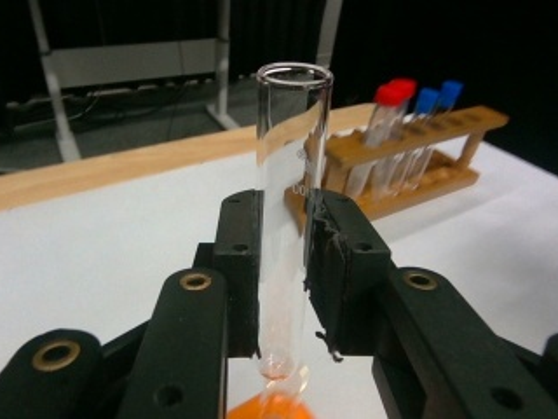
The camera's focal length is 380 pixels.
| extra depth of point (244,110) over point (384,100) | 177.1 cm |
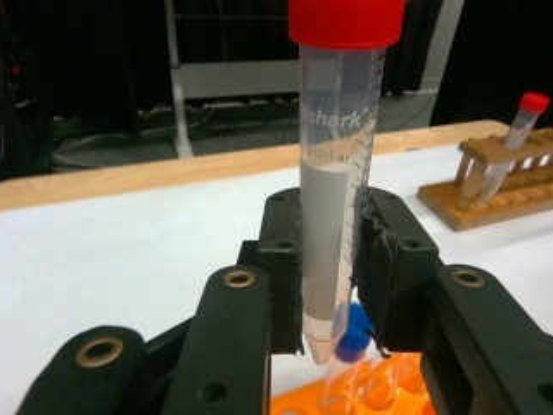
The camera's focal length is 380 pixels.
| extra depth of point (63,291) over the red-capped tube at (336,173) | 22.5 cm |
